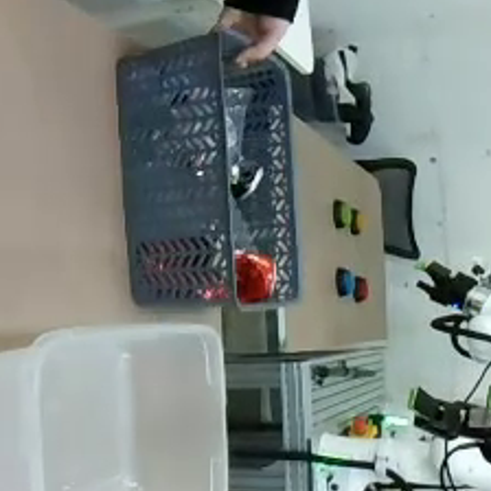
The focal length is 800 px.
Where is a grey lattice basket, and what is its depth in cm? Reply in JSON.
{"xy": [187, 224], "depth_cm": 80.1}
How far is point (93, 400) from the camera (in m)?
0.798
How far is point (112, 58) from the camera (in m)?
0.838
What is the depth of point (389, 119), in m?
3.106
